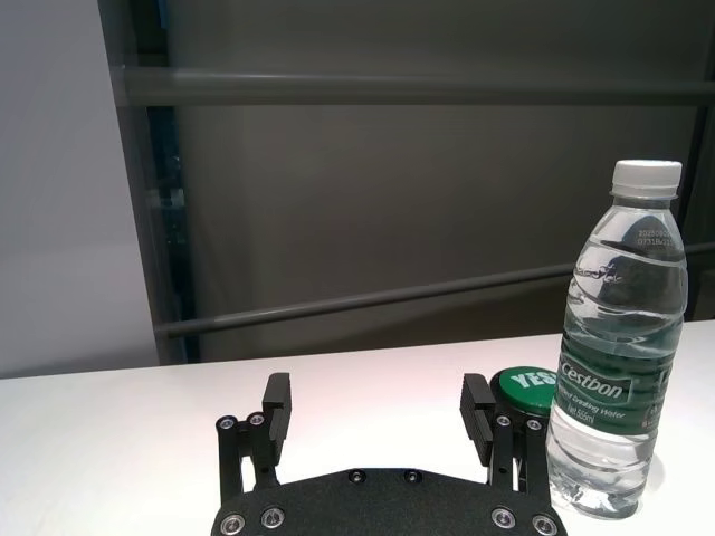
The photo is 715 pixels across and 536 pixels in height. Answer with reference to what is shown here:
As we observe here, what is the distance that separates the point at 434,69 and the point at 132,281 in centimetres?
61.0

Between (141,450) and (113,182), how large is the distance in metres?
0.302

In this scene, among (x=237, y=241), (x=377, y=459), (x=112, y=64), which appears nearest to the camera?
(x=377, y=459)

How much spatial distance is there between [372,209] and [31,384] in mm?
592

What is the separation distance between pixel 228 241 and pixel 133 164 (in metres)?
0.250

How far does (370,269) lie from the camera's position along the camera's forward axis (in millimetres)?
892

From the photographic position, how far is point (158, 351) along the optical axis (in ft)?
1.924

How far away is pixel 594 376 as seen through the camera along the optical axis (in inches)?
10.41

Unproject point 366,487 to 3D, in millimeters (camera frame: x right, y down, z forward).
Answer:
(4, 52, 106)

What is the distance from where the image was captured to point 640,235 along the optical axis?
0.797 ft

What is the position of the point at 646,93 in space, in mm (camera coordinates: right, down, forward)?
(620, -378, 915)

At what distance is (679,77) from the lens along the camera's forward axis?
96.5 centimetres

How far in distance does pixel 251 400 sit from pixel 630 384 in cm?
31.3

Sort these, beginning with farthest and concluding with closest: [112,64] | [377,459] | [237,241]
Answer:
[237,241], [112,64], [377,459]

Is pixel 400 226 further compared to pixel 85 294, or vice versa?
pixel 400 226

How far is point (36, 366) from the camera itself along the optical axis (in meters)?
0.538

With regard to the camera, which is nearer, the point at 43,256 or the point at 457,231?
the point at 43,256

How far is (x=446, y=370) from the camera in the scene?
457 mm

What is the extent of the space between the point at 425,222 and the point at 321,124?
0.290 metres

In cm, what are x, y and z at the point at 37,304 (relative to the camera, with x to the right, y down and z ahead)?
(-37.3, 3.8, 51.4)

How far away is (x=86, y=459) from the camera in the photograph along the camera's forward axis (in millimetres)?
361

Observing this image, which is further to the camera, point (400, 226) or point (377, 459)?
point (400, 226)

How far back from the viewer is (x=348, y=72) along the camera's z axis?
0.710 meters
